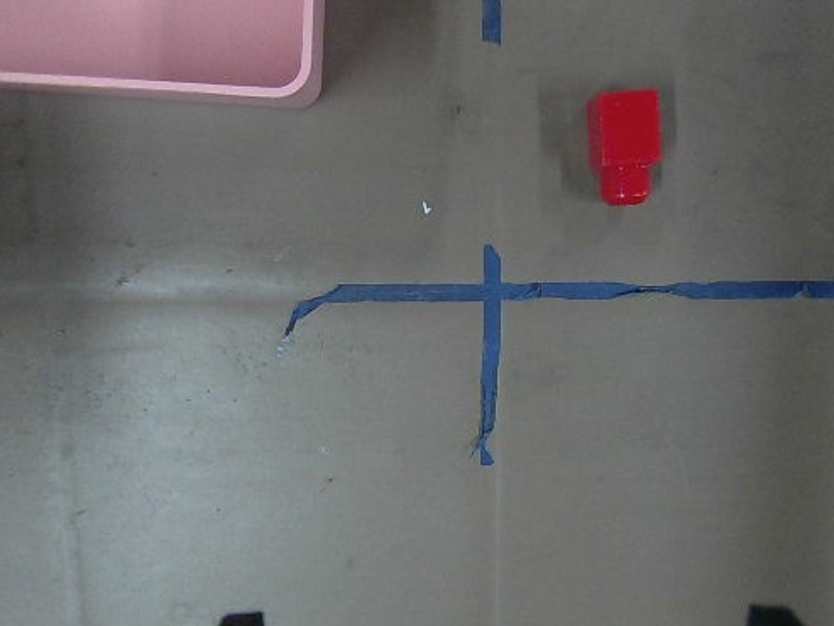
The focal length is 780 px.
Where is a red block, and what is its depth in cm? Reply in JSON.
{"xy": [626, 119], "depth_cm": 40.4}
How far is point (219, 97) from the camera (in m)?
0.357
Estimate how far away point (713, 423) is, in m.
0.464
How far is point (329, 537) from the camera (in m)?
0.467
